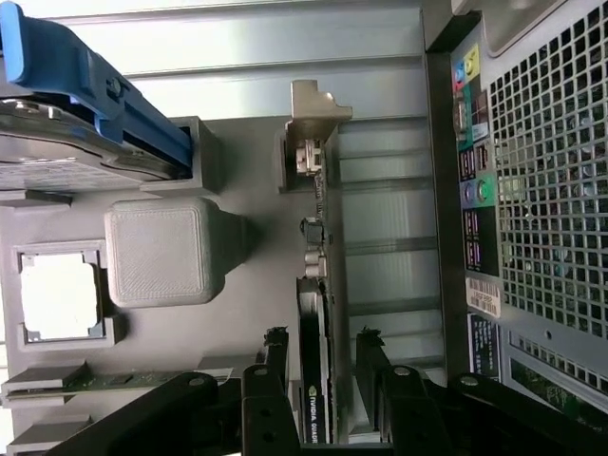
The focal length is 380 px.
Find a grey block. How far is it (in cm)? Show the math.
Position in the image: (157, 249)
Opposite edges: (174, 199), (179, 305)
Apparent size = √((179 − 174)² + (305 − 199)²) = 106 px
Actual size ≈ 2.8 cm
Depth = focal length × actual size / apparent size = 380 × 2.8 / 106 = 10.0 cm
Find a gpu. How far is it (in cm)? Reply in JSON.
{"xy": [313, 285], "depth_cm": 16.8}
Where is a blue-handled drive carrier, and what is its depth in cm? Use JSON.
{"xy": [90, 85], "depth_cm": 9.2}
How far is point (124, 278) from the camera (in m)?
0.097
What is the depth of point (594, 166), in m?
0.127
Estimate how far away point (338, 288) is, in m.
0.241
